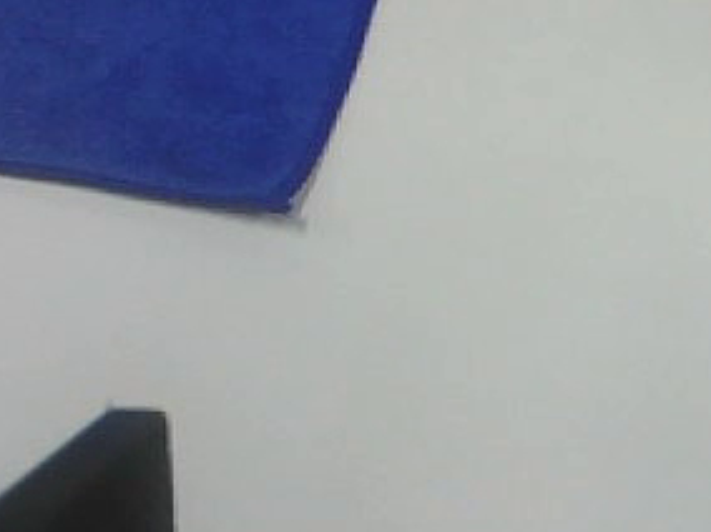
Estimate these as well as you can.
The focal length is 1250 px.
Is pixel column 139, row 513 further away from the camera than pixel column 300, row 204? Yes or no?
No
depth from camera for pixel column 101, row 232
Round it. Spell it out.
Forty centimetres
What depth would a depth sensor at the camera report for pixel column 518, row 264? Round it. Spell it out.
Thirty-eight centimetres
